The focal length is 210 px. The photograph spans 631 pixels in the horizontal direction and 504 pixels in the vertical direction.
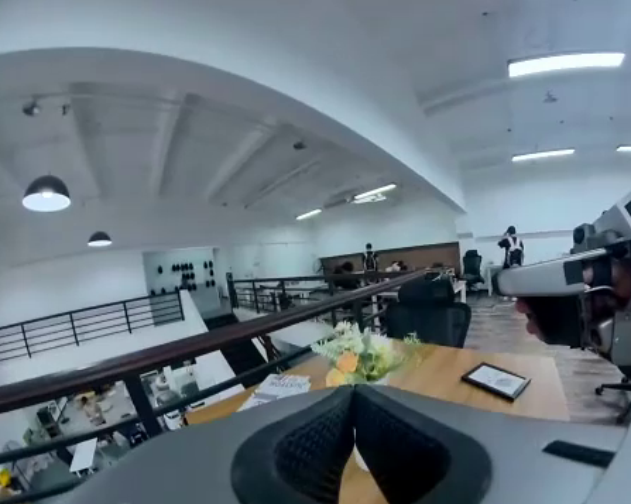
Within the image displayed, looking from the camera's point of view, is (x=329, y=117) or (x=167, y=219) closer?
(x=329, y=117)

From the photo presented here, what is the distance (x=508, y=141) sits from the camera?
3.30 m

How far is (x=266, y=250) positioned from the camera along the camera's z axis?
7.01 metres

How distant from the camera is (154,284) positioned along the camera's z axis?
581.1 centimetres

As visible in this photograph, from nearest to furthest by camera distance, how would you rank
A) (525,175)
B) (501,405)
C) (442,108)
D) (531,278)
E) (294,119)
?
(531,278) → (501,405) → (294,119) → (442,108) → (525,175)

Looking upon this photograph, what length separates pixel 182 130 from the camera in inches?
129.40

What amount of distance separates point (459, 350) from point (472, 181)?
18.172ft

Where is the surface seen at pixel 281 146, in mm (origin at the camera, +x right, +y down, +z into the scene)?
(-686, -2071, 4065)

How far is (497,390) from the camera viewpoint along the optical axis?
43.9cm

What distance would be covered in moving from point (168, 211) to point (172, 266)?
5.696 feet

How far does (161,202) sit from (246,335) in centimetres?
635.5

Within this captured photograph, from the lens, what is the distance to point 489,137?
3468 millimetres

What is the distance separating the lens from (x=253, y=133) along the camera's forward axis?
12.326 ft

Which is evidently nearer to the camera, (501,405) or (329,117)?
(501,405)

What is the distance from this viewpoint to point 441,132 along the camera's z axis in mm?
3627

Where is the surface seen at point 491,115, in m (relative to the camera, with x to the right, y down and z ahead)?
(3.021, -2.633, 2.796)

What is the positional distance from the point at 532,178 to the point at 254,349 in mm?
8187

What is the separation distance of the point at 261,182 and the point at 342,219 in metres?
2.71

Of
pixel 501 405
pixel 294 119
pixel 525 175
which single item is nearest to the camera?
pixel 501 405

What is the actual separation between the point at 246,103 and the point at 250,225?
6251 millimetres

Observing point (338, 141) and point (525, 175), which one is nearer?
point (338, 141)

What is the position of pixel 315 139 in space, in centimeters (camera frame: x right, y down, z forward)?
(-3.8, -211.9, 385.7)

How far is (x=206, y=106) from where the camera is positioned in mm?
2883
